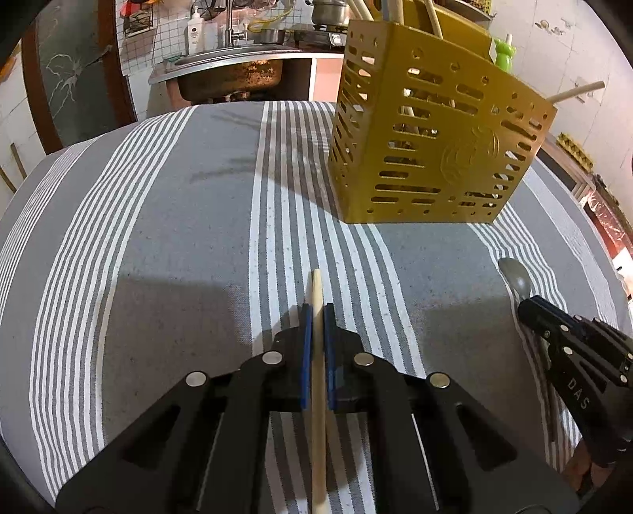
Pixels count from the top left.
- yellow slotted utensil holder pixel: (x=431, y=150)
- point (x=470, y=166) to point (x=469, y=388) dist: 0.132 m.
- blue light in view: No.
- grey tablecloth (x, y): (x=178, y=237)
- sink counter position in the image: (x=234, y=67)
